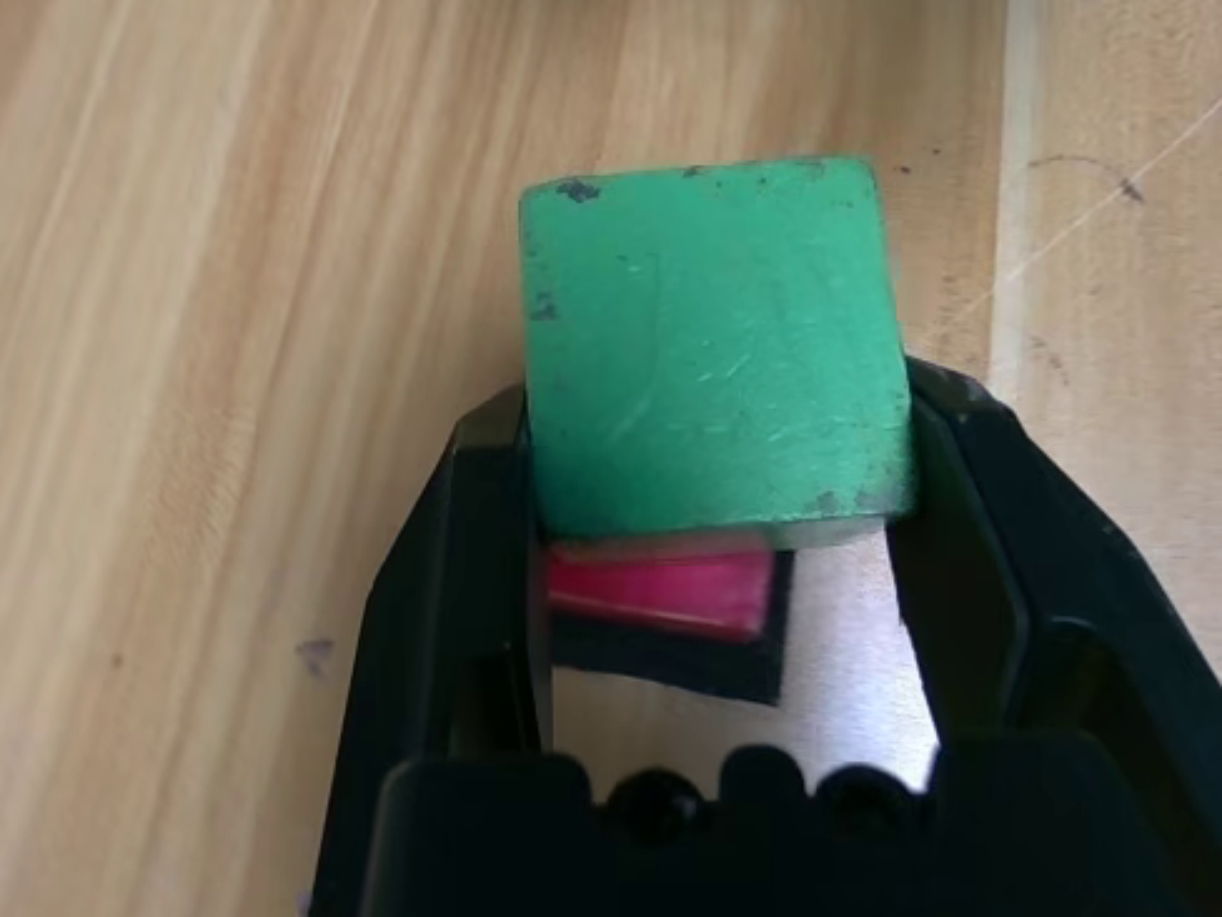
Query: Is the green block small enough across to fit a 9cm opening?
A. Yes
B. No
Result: A
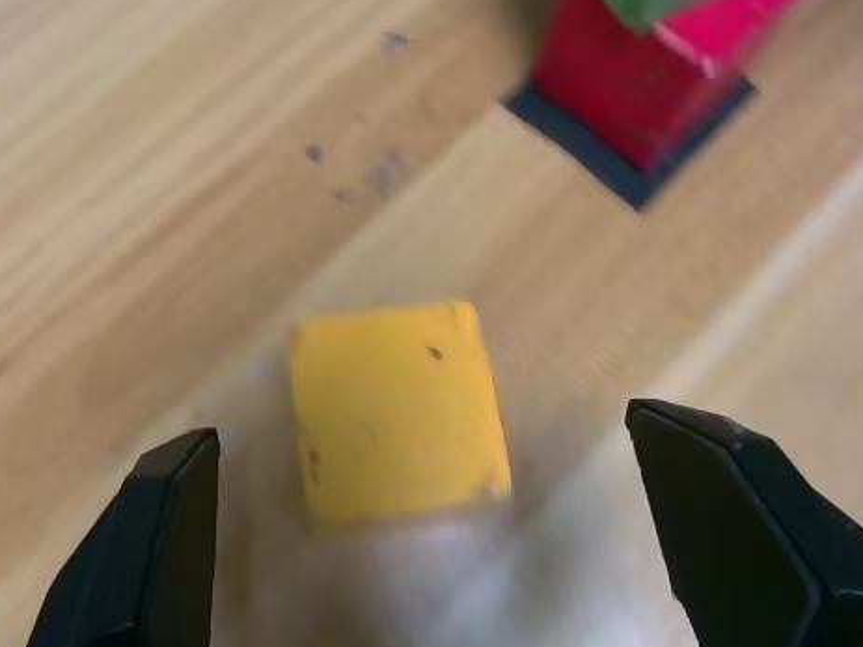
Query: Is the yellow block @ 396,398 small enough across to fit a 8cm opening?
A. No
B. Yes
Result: B
